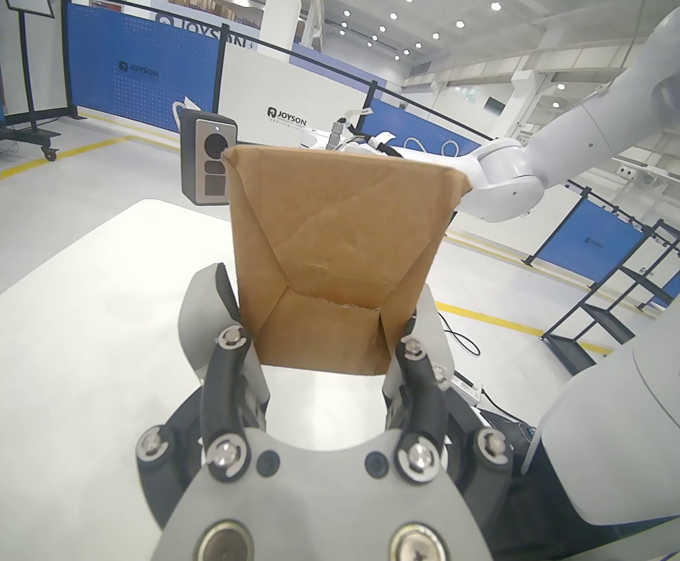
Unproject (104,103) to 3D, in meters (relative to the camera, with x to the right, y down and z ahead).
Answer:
(-2.290, -1.889, 2.425)

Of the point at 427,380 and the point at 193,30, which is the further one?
the point at 193,30

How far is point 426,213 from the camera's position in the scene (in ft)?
0.26

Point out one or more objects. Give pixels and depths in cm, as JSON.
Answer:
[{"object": "carton", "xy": [334, 239], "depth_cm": 8.6}, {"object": "table", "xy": [80, 319], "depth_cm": 29.4}]

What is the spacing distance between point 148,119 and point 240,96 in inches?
40.83

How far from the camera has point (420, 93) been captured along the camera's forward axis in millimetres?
4526

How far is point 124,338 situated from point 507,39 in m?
6.15

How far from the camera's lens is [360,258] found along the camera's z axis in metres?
0.09

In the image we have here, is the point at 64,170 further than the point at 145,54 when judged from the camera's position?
No

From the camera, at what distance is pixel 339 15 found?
4.28m

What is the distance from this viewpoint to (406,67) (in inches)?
187.76

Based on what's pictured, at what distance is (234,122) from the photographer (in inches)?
7.36

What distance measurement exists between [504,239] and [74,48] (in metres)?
5.32

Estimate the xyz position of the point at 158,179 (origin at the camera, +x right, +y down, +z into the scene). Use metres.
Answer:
(-1.337, -0.844, 1.981)

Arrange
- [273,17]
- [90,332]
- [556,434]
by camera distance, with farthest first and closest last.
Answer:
[273,17] > [556,434] > [90,332]

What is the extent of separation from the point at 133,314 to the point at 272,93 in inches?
110.96

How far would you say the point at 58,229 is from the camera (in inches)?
47.74

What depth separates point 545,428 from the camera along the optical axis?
38.6cm
